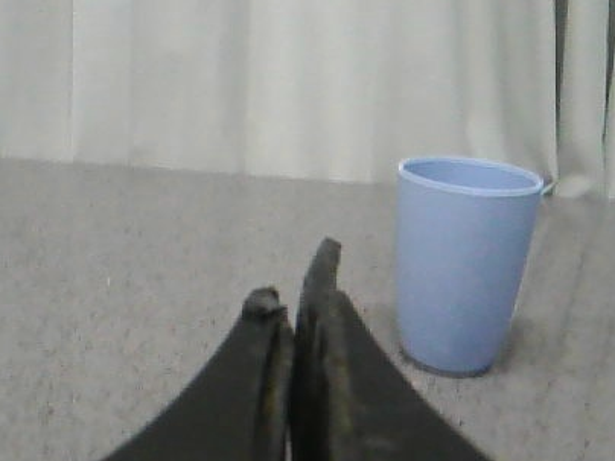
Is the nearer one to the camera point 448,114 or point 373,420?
point 373,420

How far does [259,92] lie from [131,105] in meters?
0.14

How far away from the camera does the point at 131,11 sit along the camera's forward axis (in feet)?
2.45

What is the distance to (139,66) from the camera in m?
0.77

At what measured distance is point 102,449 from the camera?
0.33m

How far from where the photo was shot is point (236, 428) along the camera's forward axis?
79 millimetres

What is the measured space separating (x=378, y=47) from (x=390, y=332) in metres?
0.39

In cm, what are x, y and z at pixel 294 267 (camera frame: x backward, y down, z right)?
(-55.9, 2.7, -1.0)

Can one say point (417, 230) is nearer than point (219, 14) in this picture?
Yes

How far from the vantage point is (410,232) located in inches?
15.91

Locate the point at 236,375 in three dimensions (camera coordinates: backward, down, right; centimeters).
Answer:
(-9.4, 1.8, -0.9)

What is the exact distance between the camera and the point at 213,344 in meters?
0.43

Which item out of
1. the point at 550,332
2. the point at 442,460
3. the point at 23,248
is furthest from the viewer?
the point at 23,248

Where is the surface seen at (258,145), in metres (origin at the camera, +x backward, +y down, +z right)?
(-0.801, -0.092, -0.054)

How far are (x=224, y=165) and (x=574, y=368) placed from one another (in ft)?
1.53

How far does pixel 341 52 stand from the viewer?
0.77m

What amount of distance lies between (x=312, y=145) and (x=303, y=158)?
0.02 m

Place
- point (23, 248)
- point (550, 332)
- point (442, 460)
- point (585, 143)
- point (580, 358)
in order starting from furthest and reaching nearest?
point (585, 143) > point (23, 248) > point (550, 332) > point (580, 358) > point (442, 460)

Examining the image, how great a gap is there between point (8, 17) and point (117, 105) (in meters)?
0.14

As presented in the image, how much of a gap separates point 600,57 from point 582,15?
0.163 feet

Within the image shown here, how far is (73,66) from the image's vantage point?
0.76 meters

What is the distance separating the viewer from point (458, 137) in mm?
804

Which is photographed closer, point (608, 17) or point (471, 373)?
point (471, 373)
